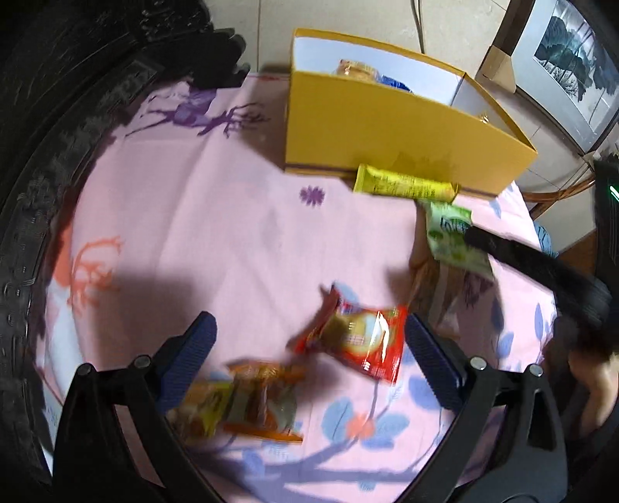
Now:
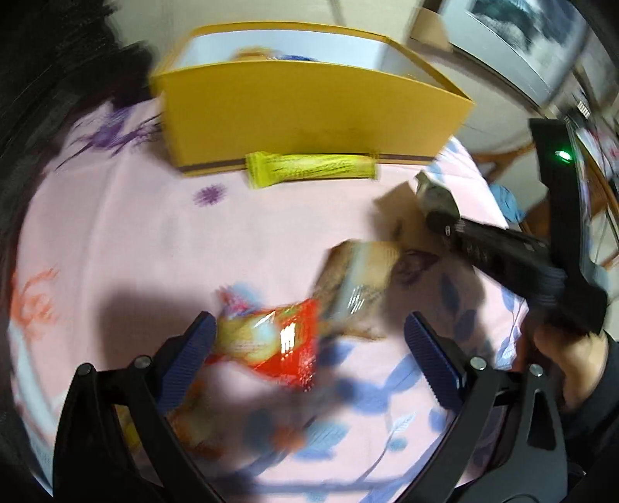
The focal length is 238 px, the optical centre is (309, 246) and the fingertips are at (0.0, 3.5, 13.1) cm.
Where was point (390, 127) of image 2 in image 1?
[466, 163]
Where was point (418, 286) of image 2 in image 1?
[476, 306]
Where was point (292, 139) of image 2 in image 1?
[387, 157]
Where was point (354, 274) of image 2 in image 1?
[437, 288]
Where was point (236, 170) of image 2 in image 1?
[337, 176]
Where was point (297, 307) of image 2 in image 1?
[396, 311]
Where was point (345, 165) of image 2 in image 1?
[429, 190]
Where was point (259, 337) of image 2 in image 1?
[365, 333]
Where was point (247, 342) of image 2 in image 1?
[357, 336]
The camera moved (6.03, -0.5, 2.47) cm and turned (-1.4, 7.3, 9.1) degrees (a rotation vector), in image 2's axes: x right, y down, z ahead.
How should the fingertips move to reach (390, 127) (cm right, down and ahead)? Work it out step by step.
Same point in image 1: (466, 163)
Lens distortion: too large to triangulate
Estimated depth ~ 21.7 cm
Right of the camera ~ 8.6 cm
Down from the camera ~ -12.4 cm
Offset = (right, down, depth) - fingertips = (8.6, -12.4, 21.7) - (0.0, 3.5, 13.1) = (8.6, -15.9, 8.6) cm
If I closed now, would that point be between the fingertips? no
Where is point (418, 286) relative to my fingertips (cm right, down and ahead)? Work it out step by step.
Same point in image 1: (476, 306)
Lens distortion: too large to triangulate
Estimated depth ~ 20.5 cm
Right of the camera ~ 10.3 cm
Down from the camera ~ 3.8 cm
Offset = (right, down, depth) - fingertips = (10.3, 3.8, 20.5) - (0.0, 3.5, 13.1) = (10.3, 0.3, 7.4) cm
If I closed now, would that point be between the fingertips? no
